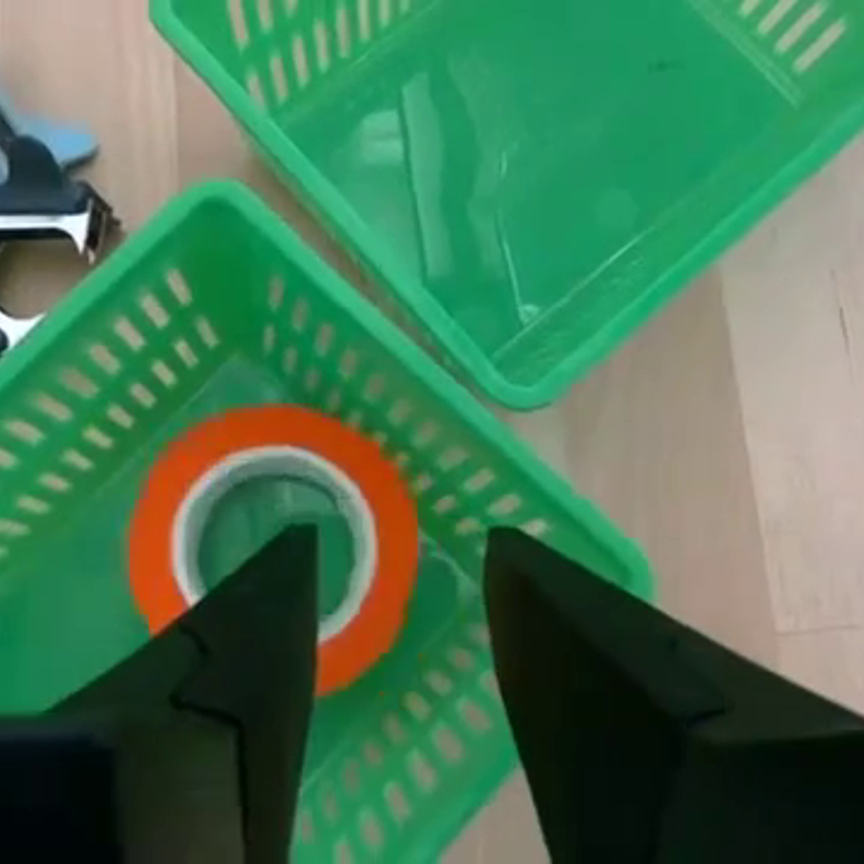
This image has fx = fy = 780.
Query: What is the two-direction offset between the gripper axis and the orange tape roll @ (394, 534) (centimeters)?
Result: right: 0.1 centimeters, down: 2.3 centimeters
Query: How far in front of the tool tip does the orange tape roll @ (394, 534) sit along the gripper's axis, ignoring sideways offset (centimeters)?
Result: 5.1 centimeters
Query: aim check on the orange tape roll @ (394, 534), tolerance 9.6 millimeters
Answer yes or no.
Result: no
